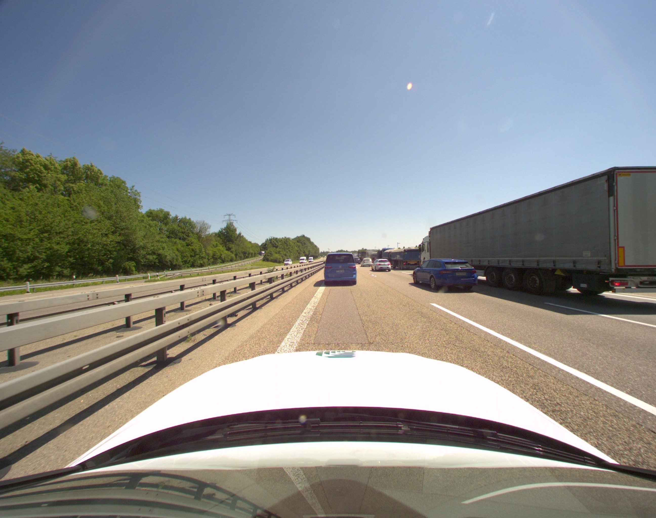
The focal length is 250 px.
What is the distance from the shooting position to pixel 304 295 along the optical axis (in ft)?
33.4

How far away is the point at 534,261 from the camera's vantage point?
31.5 ft

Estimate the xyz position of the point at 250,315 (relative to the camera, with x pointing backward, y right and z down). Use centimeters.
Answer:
(-678, -227, 157)

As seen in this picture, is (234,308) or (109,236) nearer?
(234,308)

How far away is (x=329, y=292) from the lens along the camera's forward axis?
1124cm

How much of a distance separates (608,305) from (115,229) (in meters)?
50.3

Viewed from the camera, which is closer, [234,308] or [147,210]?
[234,308]

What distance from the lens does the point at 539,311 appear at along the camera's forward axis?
666cm

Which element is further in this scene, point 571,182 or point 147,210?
point 147,210

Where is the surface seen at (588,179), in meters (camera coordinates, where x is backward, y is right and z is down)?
(-7.51, 7.84, -2.34)

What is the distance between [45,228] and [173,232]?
113ft

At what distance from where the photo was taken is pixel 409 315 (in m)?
6.43

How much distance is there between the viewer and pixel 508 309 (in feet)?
22.7

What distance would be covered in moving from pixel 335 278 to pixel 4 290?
94.6 feet

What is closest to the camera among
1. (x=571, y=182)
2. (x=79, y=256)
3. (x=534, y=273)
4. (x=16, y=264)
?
(x=571, y=182)

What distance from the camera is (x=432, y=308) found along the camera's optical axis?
7.22 meters

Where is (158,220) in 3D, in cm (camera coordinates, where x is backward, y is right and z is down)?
(-6110, -4336, -906)

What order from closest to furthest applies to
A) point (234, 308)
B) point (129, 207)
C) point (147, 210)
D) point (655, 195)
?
1. point (234, 308)
2. point (655, 195)
3. point (129, 207)
4. point (147, 210)

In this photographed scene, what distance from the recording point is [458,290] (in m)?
11.1

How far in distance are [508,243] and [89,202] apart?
4627 cm

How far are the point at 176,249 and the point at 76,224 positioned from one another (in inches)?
1105

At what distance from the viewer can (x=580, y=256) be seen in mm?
7701

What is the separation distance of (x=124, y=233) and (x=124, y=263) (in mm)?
5678
